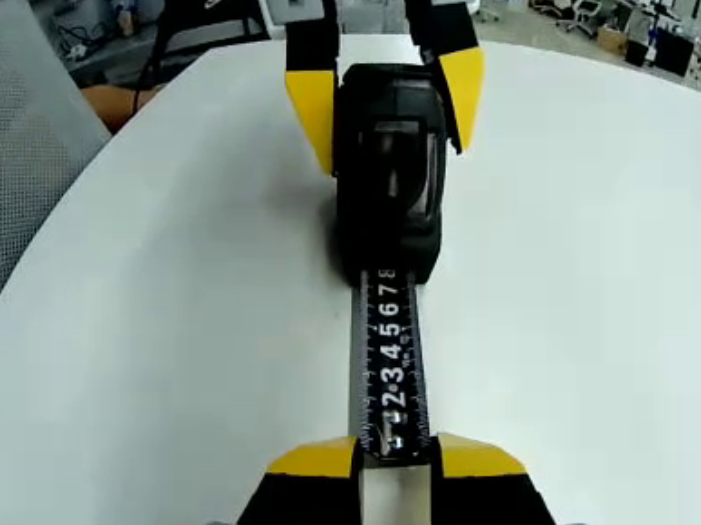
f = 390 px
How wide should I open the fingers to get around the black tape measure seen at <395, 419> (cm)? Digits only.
2.2
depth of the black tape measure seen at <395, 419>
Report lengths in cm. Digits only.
12.3
